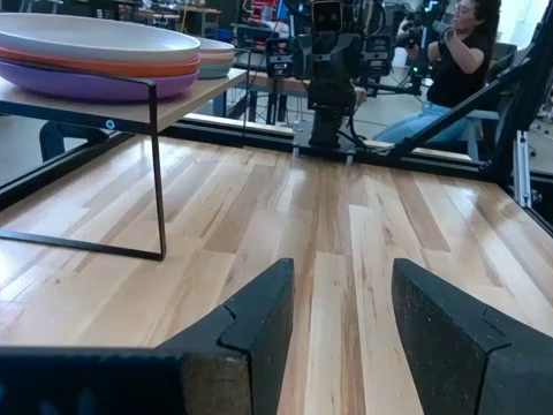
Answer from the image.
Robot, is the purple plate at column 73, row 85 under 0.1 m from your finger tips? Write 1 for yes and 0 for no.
0

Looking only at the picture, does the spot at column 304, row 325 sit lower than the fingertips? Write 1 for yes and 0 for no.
1

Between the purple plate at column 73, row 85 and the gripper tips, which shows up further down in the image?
the gripper tips

